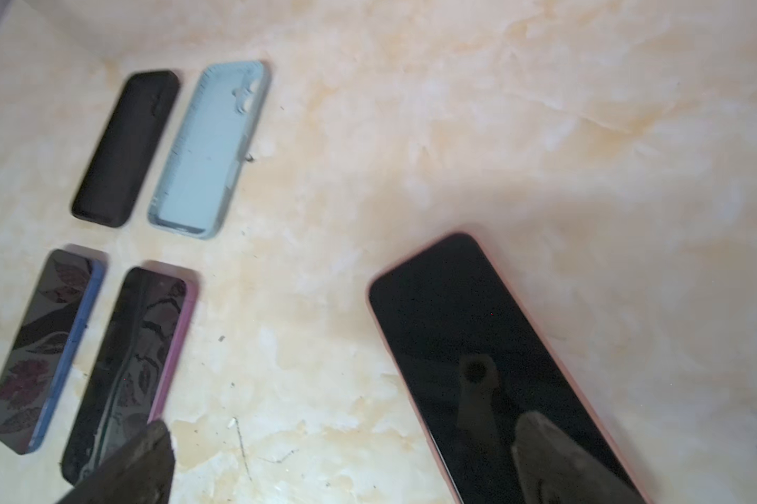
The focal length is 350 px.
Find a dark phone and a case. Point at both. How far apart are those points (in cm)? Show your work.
Dark phone: at (120, 161), depth ≈ 33.7 cm
Case: at (197, 181), depth ≈ 29.9 cm
Gap in the image plane ≈ 9.1 cm
Depth gap = 33.7 - 29.9 = 3.8 cm
Distance = sqrt(gap in the image plane^2 + depth gap^2) = sqrt(9.1^2 + 3.8^2) = 9.9 cm
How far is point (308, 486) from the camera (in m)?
0.200
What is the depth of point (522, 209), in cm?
20.5
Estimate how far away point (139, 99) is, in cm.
35.4
